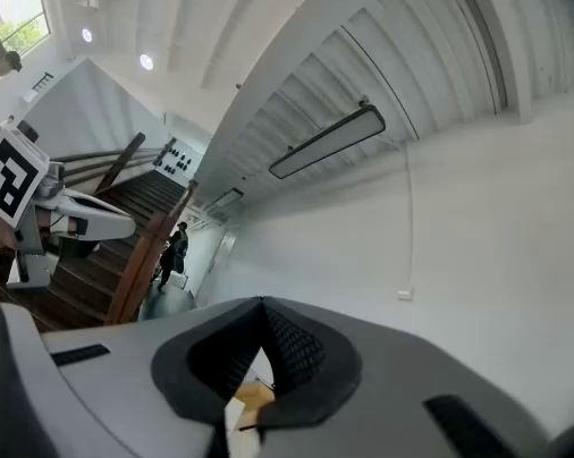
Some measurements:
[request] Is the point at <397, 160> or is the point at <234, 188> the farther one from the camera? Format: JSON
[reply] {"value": "point at <234, 188>"}
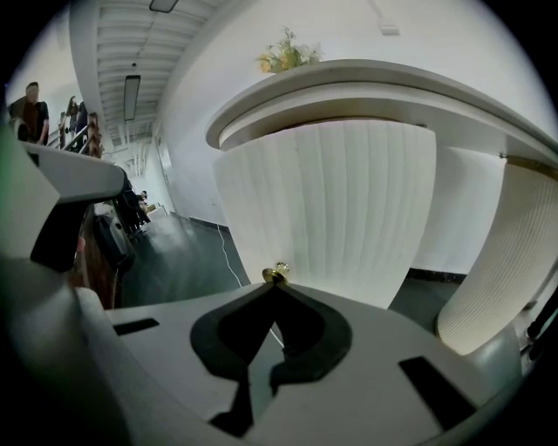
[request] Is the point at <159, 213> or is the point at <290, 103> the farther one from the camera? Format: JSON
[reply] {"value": "point at <159, 213>"}
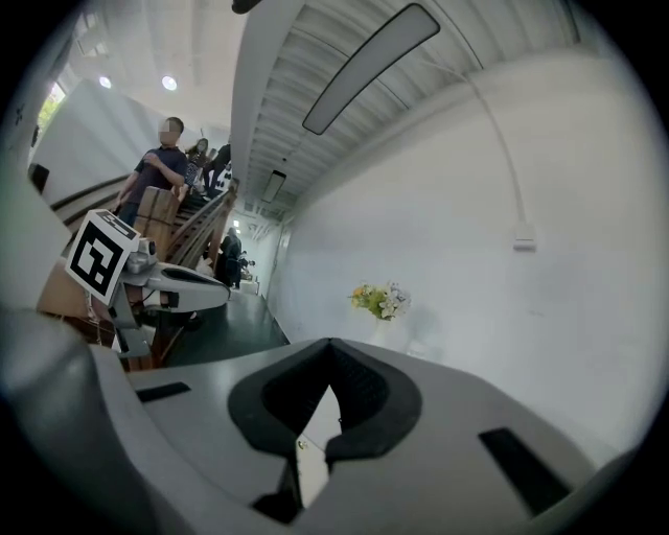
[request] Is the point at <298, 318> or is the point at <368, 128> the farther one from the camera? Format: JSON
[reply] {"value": "point at <298, 318>"}
